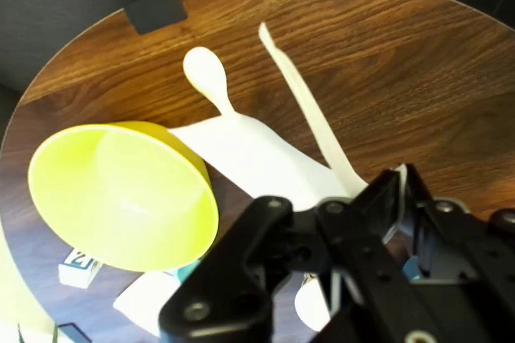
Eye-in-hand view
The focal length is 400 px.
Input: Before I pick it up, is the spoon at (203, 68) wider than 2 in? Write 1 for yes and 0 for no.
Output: 0
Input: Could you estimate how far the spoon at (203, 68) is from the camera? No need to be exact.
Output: about 15 in
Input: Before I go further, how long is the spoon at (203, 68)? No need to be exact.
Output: about 3 in
